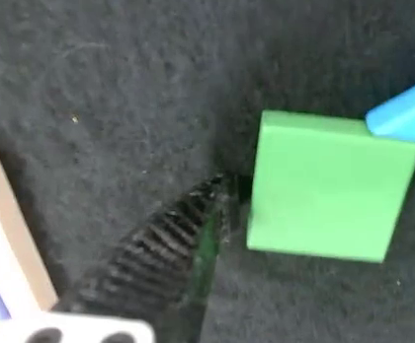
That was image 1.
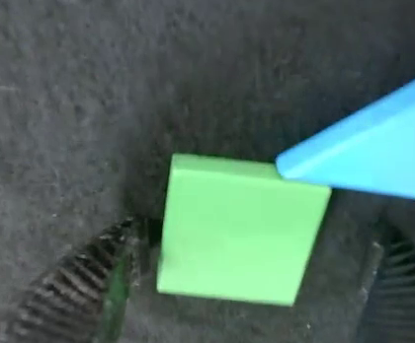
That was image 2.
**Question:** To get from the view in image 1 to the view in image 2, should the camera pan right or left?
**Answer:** right

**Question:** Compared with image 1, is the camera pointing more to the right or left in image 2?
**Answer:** right

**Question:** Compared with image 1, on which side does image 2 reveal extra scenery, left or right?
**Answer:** right

